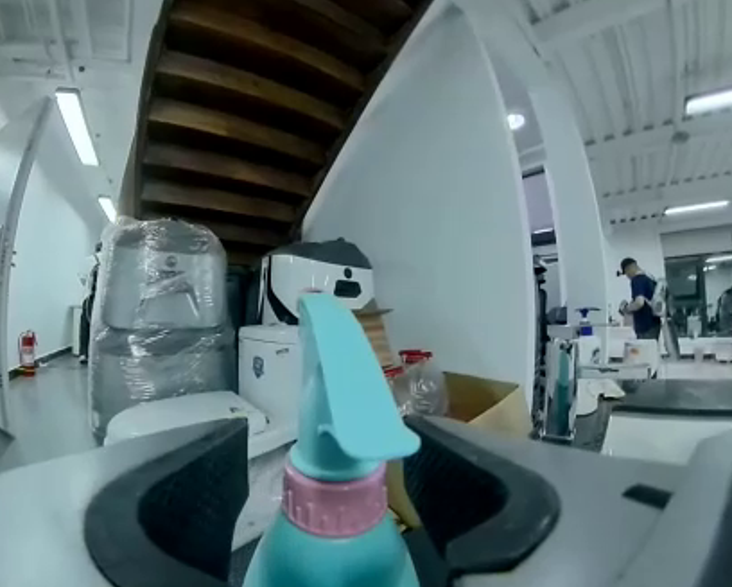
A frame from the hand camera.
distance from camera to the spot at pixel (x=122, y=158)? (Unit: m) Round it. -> 2.3 m
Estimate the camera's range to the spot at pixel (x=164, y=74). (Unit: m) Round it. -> 0.9 m
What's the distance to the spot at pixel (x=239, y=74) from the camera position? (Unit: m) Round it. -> 1.1 m
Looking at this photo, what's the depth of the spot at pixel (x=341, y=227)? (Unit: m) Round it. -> 1.8 m
